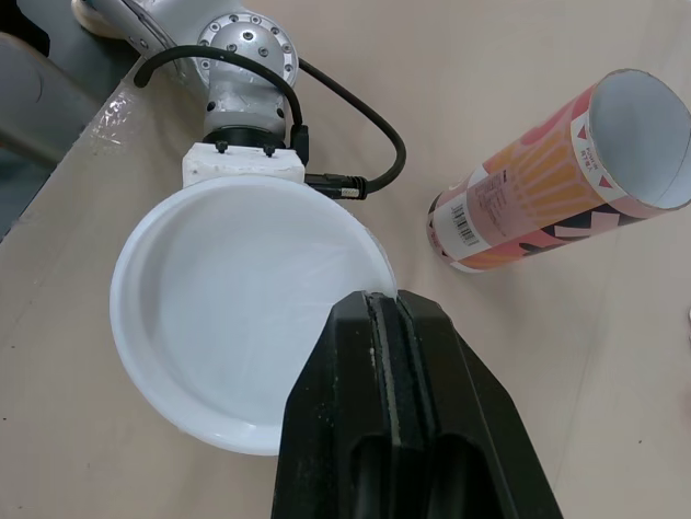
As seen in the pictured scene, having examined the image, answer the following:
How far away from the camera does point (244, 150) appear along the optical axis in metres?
0.187

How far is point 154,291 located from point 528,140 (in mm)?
189

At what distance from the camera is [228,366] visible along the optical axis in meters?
0.110

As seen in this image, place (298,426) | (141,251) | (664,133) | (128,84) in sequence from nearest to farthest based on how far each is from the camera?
(298,426)
(141,251)
(664,133)
(128,84)

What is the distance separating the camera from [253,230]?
109 millimetres

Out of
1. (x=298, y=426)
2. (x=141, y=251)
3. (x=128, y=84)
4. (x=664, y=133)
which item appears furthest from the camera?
(x=128, y=84)

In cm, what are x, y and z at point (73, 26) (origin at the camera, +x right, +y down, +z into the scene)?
(-59.2, -50.7, 93.2)

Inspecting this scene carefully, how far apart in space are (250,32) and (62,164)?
135 millimetres

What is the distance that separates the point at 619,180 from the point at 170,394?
18.5cm

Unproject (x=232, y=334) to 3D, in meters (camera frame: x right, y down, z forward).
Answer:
(-0.029, 0.019, 0.111)

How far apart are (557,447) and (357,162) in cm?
25.9

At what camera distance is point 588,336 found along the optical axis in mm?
348

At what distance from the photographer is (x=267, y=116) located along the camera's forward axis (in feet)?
0.753

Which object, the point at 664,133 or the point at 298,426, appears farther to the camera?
the point at 664,133

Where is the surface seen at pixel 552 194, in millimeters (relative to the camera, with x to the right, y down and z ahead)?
(97, -31, 203)

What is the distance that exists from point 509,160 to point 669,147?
6.9 centimetres

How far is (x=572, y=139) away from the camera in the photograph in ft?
0.607

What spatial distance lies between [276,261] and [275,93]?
0.154m

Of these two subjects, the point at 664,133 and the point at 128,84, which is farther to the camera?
the point at 128,84

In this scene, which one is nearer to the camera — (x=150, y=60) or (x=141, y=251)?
(x=141, y=251)

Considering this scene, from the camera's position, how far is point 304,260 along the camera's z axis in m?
0.111

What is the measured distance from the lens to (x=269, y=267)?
0.367ft

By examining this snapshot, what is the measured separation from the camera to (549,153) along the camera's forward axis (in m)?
0.197
